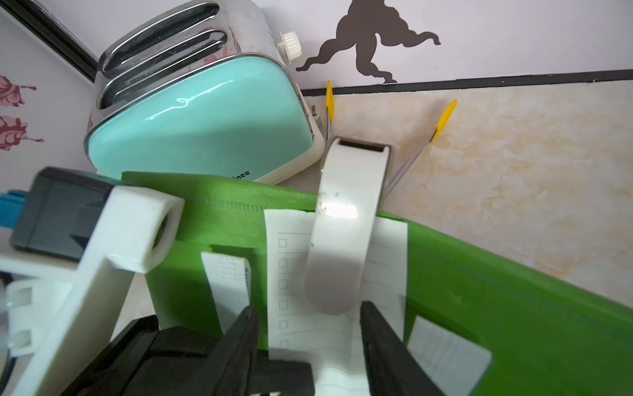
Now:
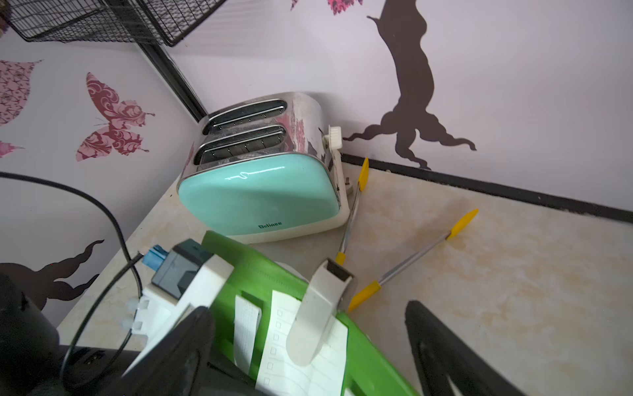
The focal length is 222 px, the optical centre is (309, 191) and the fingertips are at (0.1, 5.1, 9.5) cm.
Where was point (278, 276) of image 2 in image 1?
[260, 199]
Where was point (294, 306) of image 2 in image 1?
[304, 224]
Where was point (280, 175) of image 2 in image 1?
[231, 94]
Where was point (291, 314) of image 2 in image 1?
[303, 237]
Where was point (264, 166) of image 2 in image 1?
[206, 84]
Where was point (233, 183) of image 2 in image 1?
[167, 123]
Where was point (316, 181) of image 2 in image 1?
[282, 95]
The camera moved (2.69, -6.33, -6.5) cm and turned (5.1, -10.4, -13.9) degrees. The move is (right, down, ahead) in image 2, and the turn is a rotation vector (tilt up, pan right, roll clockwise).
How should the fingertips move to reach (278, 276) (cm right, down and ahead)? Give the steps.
In image 1: (260, 199)
Lens distortion: small
With the camera's turn undone = (260, 199) rotated by (-5.1, 10.4, 13.9) degrees = (298, 211)
Disparity in y = 211 - 276 = -65 px
Pixels from centre = 211 - 191 = 20 px
Depth = (focal length * move down - pixels from centre * move ahead) / disparity = (222 * (-6.33) - 20 * (-6.5)) / (-65) = (-1405.26 - (-130)) / (-65) = -1275.26 / (-65) = 19.6 cm
Right of the camera ≈ -2.8 cm
Down from the camera ≈ 7.0 cm
From the fingertips = (right, down, depth) - fingertips = (-2.8, 7.0, 19.6) - (0.1, 5.1, 9.5) = (-2.9, 1.9, 10.1) cm
Is that point where the fingertips would close? no
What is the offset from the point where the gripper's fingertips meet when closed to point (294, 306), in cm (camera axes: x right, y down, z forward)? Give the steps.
In image 1: (304, 224)
Lens distortion: small, but non-square pixels can throw off triangulation
Depth by eye ≈ 18.6 cm
Right of the camera ≈ -1.3 cm
Down from the camera ≈ 9.0 cm
From the fingertips = (right, down, depth) - fingertips = (-1.3, 9.0, 18.6) - (0.1, 5.1, 9.5) = (-1.4, 3.9, 9.1) cm
Is that point where the fingertips would close? no
